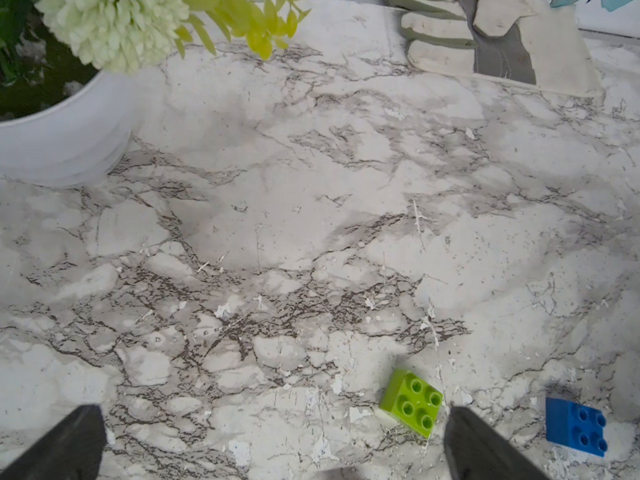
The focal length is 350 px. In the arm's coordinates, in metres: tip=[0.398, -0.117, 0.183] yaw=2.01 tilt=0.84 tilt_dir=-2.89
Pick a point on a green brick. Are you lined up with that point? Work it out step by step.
Green brick: pixel (411, 399)
Spot straight below the gripper: (222, 383)
Gap right in the image ≈ 0.132 m
Gap up in the image ≈ -0.011 m
Image right, in the arm's axes = (cos(yaw), sin(yaw)) = (cos(2.01), sin(2.01)) = (-0.425, 0.905)
Image up, in the arm's axes = (-sin(yaw), cos(yaw)) = (-0.905, -0.425)
Move = gap right × image right + gap up × image up = 0.132 × (-0.425, 0.905) + (-0.011) × (-0.905, -0.425) = (-0.046, 0.124) m
New position = tip + move = (0.398, -0.117) + (-0.046, 0.124) = (0.352, 0.007) m
Length of the move = √((-0.046)² + 0.124²) = 0.132 m
Lined up (within 0.02 m)? 0.132 ≥ 0.02, so no
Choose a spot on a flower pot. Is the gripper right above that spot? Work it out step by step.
Flower pot: pixel (60, 147)
Spot straight below the gripper: (222, 383)
Gap right in the image ≈ -0.099 m
Gap up in the image ≈ 0.115 m
Image right, in the arm's axes = (cos(yaw), sin(yaw)) = (cos(2.01), sin(2.01)) = (-0.425, 0.905)
Image up, in the arm's axes = (-sin(yaw), cos(yaw)) = (-0.905, -0.425)
Move = gap right × image right + gap up × image up = -0.099 × (-0.425, 0.905) + 0.115 × (-0.905, -0.425) = (-0.062, -0.138) m
New position = tip + move = (0.398, -0.117) + (-0.062, -0.138) = (0.336, -0.255) m
Length of the move = √((-0.062)² + (-0.138)²) = 0.151 m
Lined up (within 0.02 m)? 0.151 ≥ 0.02, so no
